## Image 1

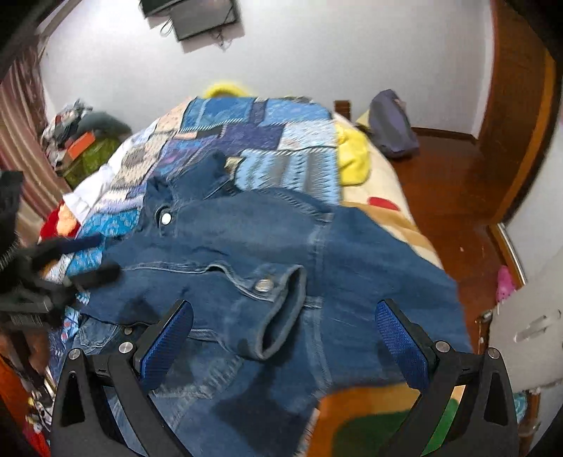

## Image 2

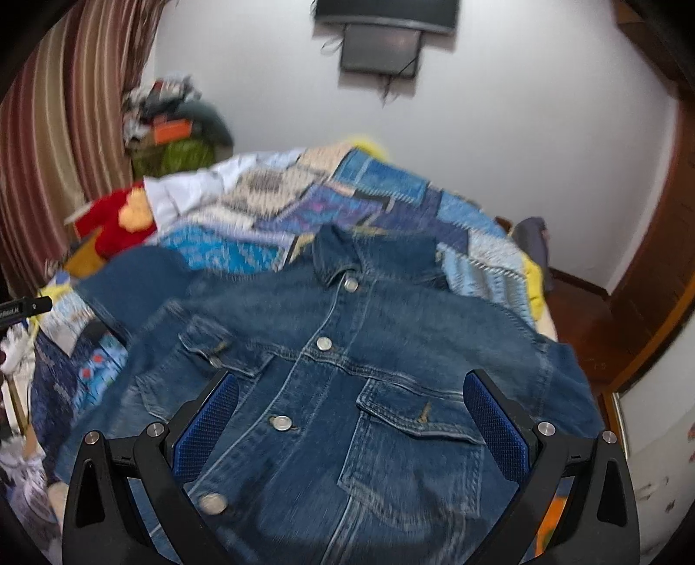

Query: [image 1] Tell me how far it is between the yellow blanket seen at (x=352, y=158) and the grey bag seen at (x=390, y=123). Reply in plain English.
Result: approx 110 centimetres
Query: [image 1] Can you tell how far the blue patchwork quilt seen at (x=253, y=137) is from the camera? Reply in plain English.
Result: It's 48 centimetres away.
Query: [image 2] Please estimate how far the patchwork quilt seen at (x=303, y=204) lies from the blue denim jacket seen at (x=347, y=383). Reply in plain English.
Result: Around 49 centimetres.
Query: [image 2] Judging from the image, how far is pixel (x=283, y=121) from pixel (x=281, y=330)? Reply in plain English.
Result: Roughly 154 centimetres in a straight line.
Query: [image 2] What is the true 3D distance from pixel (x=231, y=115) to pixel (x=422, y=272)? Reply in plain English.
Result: Somewhere around 174 centimetres.
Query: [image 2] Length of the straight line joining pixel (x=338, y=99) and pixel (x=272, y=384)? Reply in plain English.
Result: About 153 centimetres apart.
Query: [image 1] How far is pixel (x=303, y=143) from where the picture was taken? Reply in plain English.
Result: I'd estimate 43 centimetres.
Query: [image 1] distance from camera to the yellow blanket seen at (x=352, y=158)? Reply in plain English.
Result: The yellow blanket seen at (x=352, y=158) sits about 39 centimetres away.
